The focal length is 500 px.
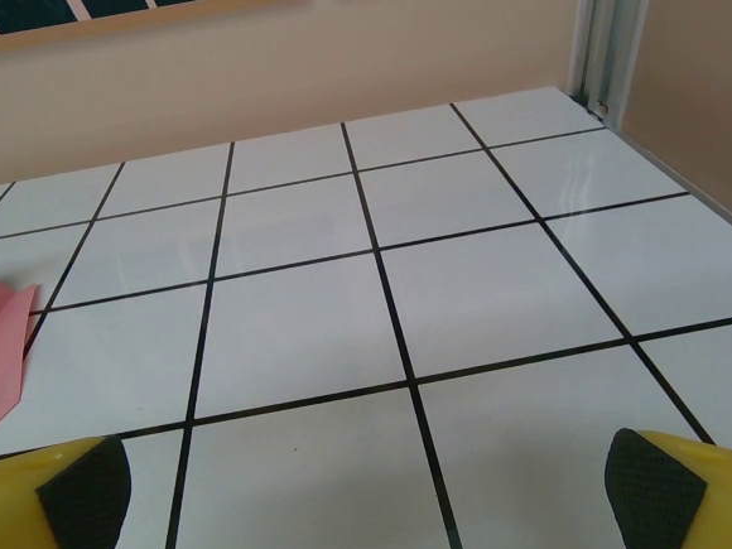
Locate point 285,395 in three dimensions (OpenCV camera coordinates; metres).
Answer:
(-0.036, 0.054, 0.223)

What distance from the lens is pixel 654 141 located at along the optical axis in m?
0.426

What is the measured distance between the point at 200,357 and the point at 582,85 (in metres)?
0.426

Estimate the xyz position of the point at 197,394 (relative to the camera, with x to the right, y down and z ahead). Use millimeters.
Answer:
(-78, 56, 229)

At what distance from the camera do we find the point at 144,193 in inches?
15.40

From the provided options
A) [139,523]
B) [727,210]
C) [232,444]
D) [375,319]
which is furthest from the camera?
[727,210]

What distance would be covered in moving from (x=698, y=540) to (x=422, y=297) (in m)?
0.194

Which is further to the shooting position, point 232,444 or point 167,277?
point 167,277

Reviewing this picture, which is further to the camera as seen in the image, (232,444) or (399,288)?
(399,288)

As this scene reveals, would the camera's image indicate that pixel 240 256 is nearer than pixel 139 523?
No

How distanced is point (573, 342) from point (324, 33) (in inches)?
13.18

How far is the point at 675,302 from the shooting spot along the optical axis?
0.239 metres

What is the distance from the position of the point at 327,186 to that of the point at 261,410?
0.630ft

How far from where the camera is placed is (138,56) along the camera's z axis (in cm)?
41.3

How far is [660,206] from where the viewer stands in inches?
11.75

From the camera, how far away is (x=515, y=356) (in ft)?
0.738

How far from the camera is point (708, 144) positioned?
0.363m

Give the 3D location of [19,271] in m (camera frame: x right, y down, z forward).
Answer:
(-0.232, -0.002, 0.327)

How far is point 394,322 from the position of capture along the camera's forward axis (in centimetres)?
25.1

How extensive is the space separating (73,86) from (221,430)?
0.361 m

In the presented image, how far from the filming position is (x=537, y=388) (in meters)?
0.211

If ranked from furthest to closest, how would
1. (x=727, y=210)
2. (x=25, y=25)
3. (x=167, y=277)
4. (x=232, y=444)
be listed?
(x=25, y=25), (x=727, y=210), (x=167, y=277), (x=232, y=444)

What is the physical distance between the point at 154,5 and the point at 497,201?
313mm
